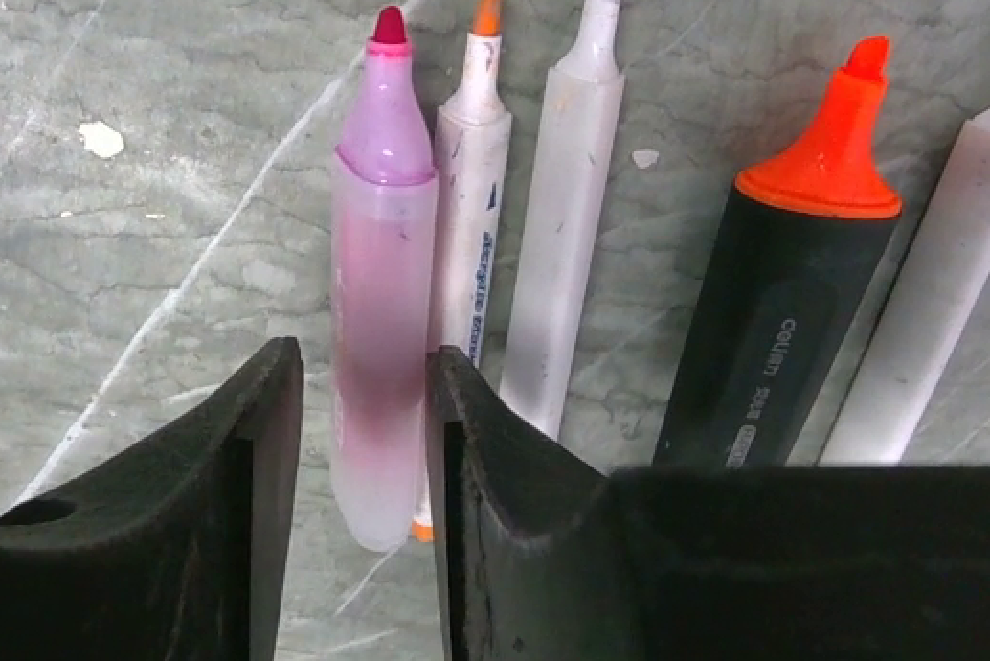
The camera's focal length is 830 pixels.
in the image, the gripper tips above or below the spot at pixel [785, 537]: Above.
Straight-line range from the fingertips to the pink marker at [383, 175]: 1.7 in.
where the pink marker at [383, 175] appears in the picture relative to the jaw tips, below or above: Above.
